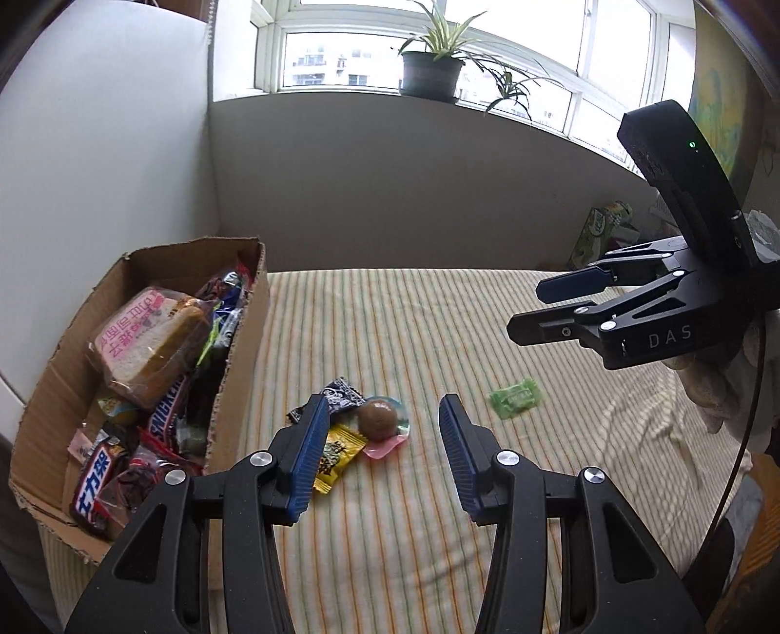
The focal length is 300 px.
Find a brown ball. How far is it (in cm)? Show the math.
Pixel: (378, 419)
Opposite edges: (358, 423), (397, 418)
Size in the image = sqrt((397 - 358)^2 + (423 - 418)^2) = 39 px
Actual size: about 2.6 cm
Depth = focal length * actual size / size in the image = 300 * 2.6 / 39 = 20.0 cm
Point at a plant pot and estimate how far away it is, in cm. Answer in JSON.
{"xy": [426, 78], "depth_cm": 50.0}
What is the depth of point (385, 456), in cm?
18.1
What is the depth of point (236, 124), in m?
0.483
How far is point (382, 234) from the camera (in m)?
0.751
